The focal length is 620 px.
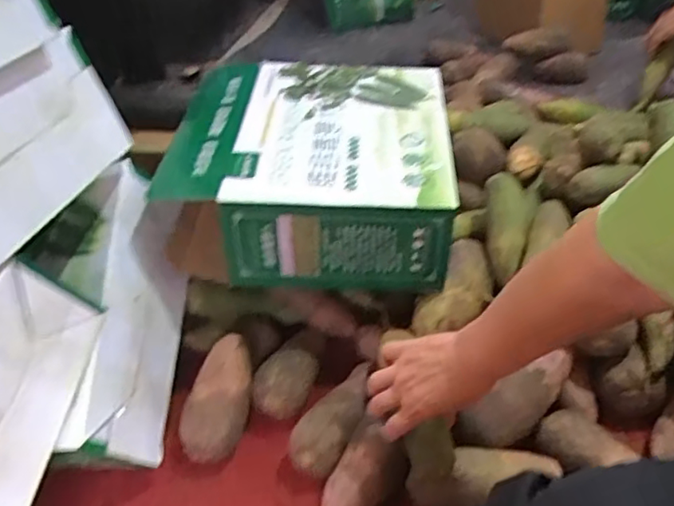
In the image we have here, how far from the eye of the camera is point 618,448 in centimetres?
66.4

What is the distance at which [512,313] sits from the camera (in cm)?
48.3

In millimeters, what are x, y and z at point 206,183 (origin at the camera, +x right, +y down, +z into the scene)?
(-162, -86, 768)

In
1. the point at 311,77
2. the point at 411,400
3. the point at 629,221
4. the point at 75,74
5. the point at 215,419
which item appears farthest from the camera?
the point at 311,77

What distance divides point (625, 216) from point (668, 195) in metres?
0.028

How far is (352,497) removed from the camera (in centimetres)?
65.6

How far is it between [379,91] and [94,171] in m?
0.427

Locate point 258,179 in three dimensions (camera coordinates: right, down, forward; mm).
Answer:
(-92, -87, 727)

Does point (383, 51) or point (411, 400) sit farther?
point (383, 51)

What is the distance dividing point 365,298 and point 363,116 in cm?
25.1

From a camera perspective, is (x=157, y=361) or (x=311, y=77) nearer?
(x=157, y=361)

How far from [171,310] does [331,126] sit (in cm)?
32.1

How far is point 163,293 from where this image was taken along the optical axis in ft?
2.635

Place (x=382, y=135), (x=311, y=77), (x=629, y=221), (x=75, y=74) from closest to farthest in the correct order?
(x=629, y=221), (x=75, y=74), (x=382, y=135), (x=311, y=77)

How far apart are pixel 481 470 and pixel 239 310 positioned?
390 millimetres

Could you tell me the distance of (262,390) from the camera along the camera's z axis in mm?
780

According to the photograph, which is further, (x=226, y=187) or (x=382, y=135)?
(x=382, y=135)

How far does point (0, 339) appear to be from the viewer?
1.839 ft

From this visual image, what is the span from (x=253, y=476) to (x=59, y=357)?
0.856 feet

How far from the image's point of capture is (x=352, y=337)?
0.858 metres

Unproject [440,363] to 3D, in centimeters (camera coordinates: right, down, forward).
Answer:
(9.7, 10.3, 57.6)

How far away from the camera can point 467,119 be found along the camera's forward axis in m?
1.010

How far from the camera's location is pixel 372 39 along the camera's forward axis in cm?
201.0
